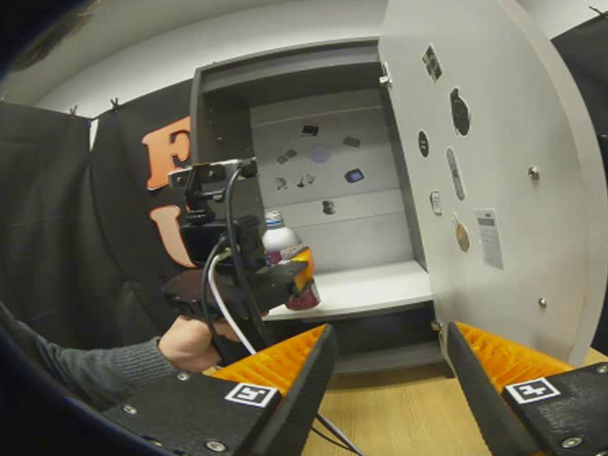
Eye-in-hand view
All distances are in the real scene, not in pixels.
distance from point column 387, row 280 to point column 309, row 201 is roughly 34.2 cm
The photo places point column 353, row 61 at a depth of 47.7 cm.
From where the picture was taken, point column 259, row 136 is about 78.5 cm away.
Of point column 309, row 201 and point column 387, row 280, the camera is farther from point column 309, row 201.
